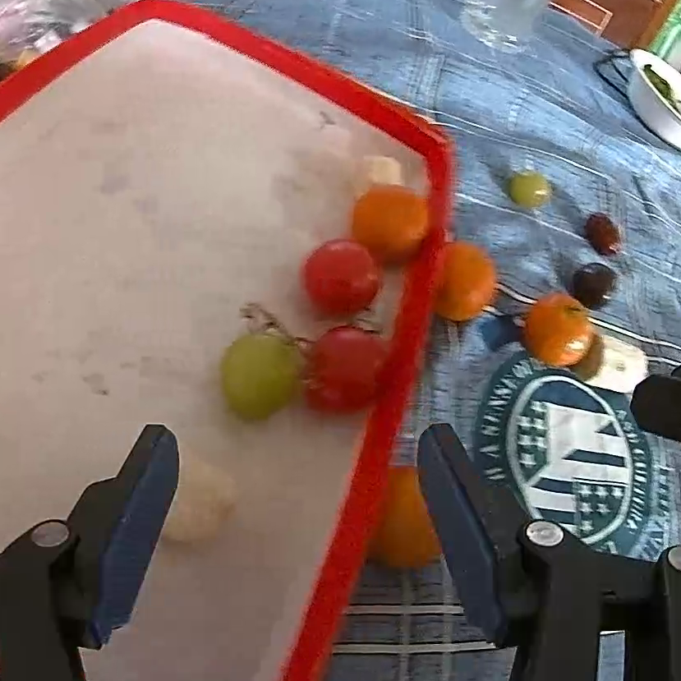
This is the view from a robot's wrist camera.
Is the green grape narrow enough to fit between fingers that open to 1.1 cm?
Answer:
No.
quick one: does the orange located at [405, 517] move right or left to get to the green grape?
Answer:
Left.
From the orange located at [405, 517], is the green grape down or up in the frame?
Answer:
Up.
